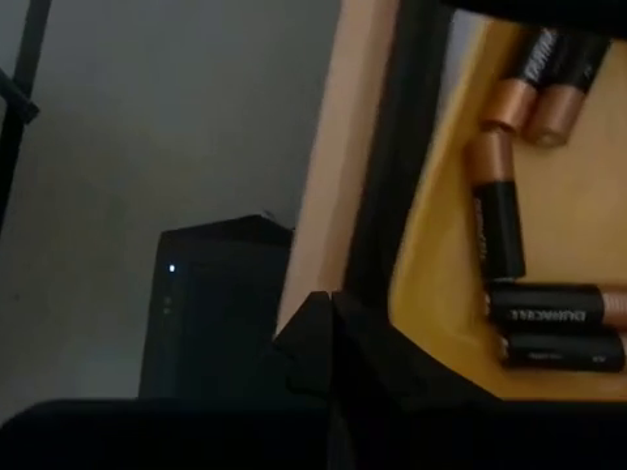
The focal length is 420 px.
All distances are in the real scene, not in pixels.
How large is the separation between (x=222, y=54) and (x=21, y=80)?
60.4 centimetres

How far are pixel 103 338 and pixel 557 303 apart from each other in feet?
3.81

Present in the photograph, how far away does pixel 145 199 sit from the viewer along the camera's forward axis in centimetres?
108.4

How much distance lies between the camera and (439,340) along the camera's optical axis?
13.4 cm

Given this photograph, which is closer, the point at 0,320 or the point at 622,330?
the point at 622,330

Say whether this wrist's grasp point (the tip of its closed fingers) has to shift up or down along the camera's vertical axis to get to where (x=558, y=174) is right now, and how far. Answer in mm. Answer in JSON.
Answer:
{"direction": "up", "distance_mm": 40}

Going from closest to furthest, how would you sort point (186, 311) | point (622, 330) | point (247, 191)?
1. point (622, 330)
2. point (186, 311)
3. point (247, 191)

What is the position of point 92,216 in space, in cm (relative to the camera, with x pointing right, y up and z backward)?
(-59.5, 5.1, -109.9)

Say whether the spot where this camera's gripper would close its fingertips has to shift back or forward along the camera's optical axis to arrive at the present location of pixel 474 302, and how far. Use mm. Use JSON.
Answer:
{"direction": "forward", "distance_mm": 30}

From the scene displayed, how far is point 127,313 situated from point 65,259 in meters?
0.23

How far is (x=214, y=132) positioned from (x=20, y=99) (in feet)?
1.93

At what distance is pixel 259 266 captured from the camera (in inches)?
22.36

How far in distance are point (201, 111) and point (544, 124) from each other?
1.05 meters

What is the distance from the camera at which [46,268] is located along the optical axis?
1.10 meters

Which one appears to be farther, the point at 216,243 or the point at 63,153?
the point at 63,153

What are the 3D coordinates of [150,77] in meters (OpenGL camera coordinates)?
(-0.434, 0.420, -1.104)

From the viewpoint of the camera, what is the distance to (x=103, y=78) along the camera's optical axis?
112.1cm

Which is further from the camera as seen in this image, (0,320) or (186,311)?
(0,320)

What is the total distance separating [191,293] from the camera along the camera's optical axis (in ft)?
1.86

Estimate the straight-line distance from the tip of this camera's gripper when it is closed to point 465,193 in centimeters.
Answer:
6.6

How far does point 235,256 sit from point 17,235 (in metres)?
0.91

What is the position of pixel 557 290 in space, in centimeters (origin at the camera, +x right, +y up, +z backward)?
(7.3, -1.7, -13.2)

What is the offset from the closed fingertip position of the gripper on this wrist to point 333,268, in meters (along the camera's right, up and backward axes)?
(0.003, 0.009, -0.033)

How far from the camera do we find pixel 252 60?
42.32 inches

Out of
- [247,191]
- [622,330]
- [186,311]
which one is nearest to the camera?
[622,330]

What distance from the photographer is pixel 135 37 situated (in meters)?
1.12

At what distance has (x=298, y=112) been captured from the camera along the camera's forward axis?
3.453 feet
